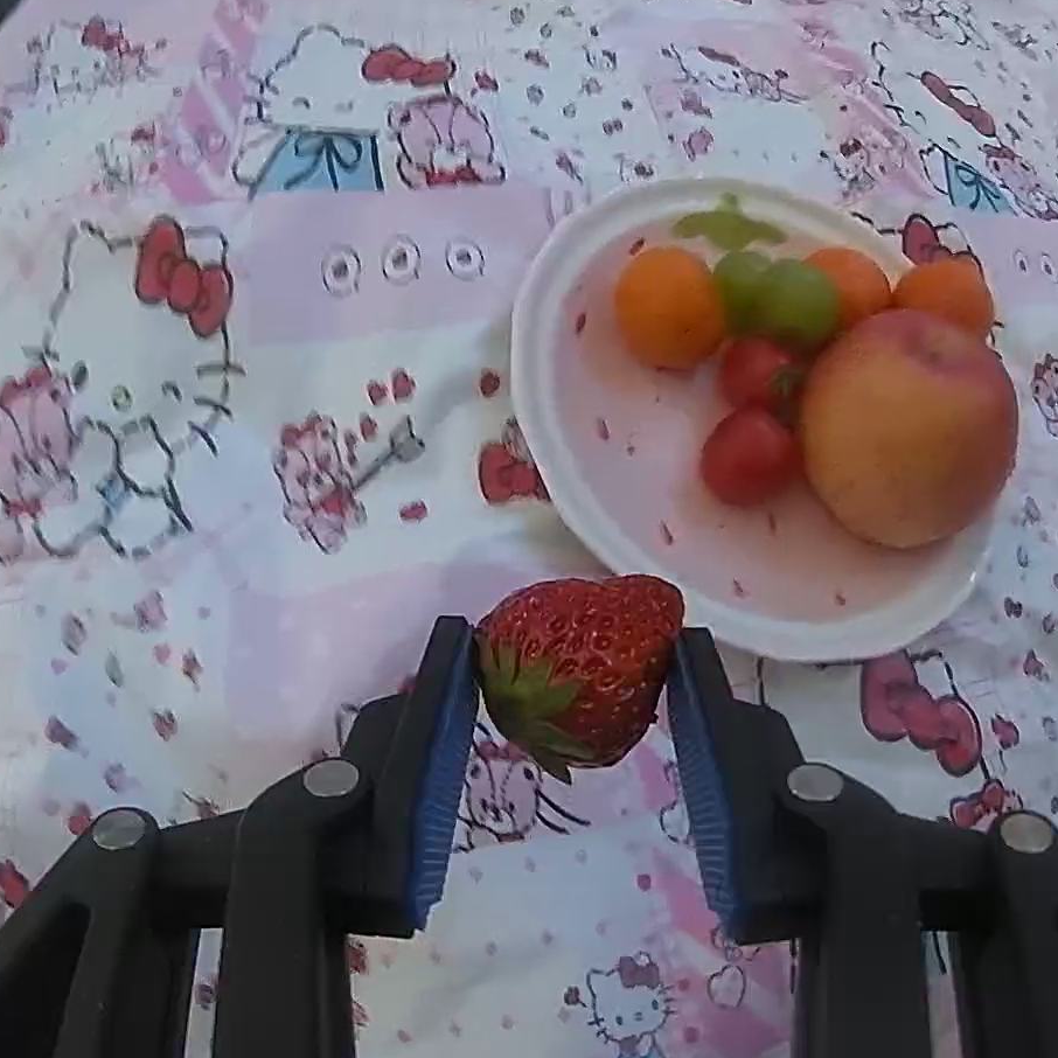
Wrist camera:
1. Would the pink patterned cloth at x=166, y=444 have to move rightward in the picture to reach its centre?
yes
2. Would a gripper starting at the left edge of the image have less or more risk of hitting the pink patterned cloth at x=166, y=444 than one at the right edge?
more
